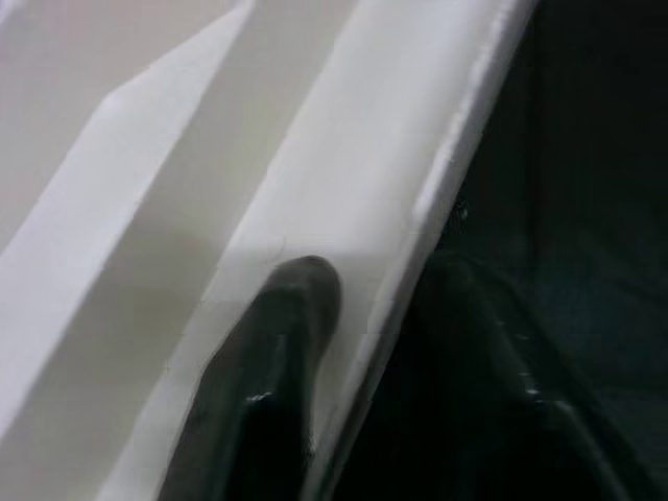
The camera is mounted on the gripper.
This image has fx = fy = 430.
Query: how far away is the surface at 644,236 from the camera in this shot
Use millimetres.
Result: 91 mm.
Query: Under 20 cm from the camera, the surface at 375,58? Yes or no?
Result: Yes.
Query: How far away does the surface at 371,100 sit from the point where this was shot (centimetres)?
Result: 14.1 cm.
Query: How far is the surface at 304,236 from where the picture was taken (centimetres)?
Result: 13.0 cm.
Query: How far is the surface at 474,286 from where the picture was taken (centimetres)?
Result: 7.1 cm.
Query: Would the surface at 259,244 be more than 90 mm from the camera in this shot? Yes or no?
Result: Yes.
